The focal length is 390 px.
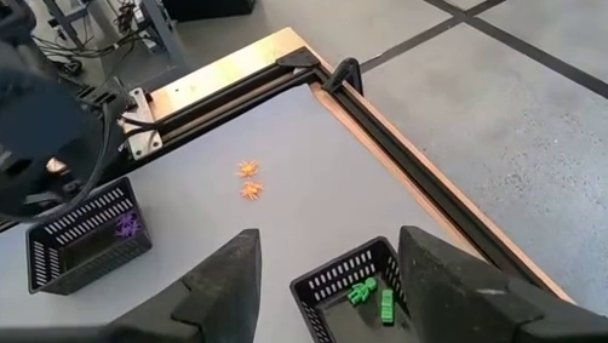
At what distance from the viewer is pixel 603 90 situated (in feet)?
5.600

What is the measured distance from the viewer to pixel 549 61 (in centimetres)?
187.8

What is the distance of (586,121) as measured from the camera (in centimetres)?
162.6

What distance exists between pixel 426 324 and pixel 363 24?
7.983 feet

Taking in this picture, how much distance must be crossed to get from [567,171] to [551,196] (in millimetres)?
139

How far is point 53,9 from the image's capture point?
8.237ft

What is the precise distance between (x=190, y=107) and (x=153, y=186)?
0.162 m

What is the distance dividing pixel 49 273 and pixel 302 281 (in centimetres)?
34.1

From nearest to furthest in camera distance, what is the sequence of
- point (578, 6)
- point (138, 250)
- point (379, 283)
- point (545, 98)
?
point (379, 283) → point (138, 250) → point (545, 98) → point (578, 6)

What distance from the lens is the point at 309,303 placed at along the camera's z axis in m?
0.423

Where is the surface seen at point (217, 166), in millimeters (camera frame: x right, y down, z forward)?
(-132, -7, 594)

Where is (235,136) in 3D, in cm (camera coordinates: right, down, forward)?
(-11.0, -5.6, 62.8)

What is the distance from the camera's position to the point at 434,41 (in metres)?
2.126

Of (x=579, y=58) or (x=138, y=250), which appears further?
(x=579, y=58)

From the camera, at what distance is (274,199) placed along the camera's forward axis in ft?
1.767

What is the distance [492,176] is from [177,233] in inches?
53.17

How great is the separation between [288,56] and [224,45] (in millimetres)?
1893

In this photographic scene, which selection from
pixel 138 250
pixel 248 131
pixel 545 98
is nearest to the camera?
pixel 138 250

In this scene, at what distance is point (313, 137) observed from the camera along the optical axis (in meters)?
0.596

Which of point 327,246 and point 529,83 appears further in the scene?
point 529,83

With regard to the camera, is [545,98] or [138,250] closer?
[138,250]

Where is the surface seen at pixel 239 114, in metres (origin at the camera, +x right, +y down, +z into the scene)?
(-0.109, -0.095, 0.658)

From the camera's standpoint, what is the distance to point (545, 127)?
64.56 inches
